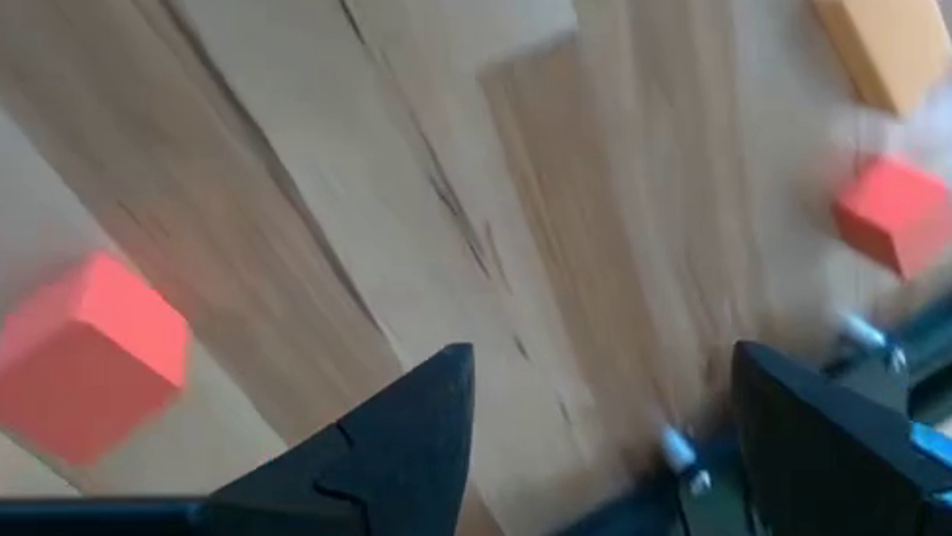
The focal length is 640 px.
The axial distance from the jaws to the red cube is 3 cm.
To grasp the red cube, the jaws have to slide left.
